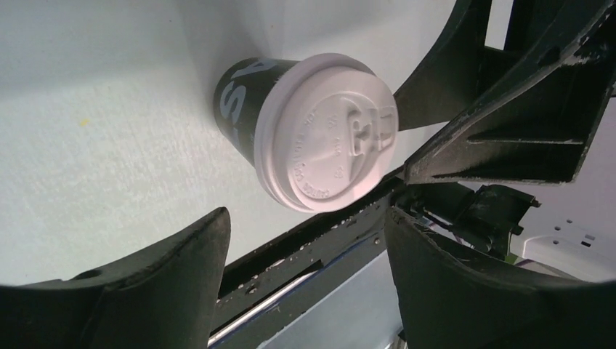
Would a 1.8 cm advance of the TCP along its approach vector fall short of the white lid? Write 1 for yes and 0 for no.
1

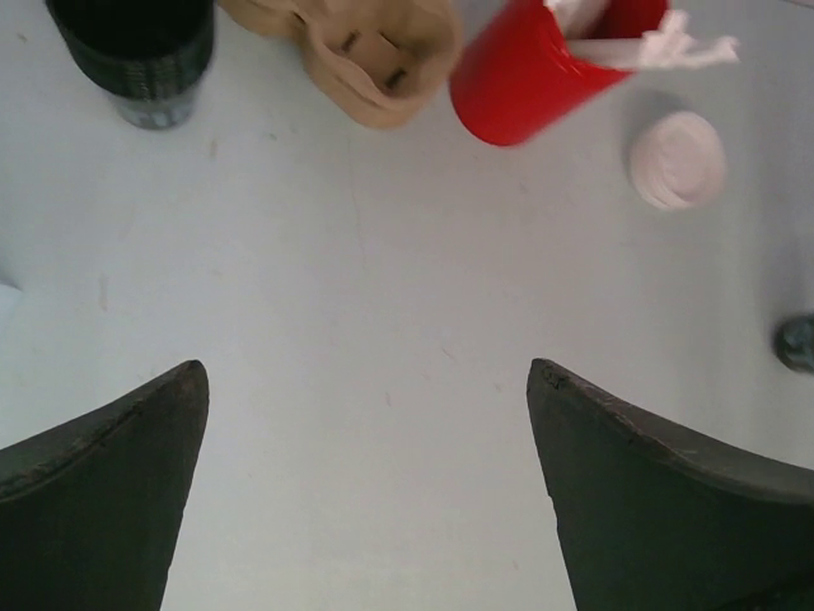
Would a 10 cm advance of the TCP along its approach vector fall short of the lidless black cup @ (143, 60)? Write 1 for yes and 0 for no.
1

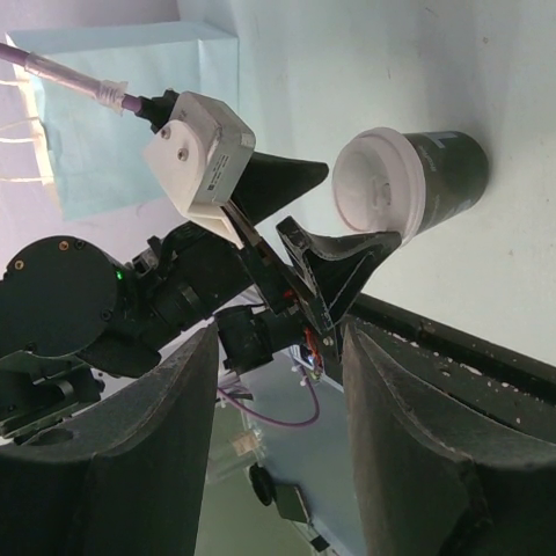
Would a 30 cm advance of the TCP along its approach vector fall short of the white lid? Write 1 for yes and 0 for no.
0

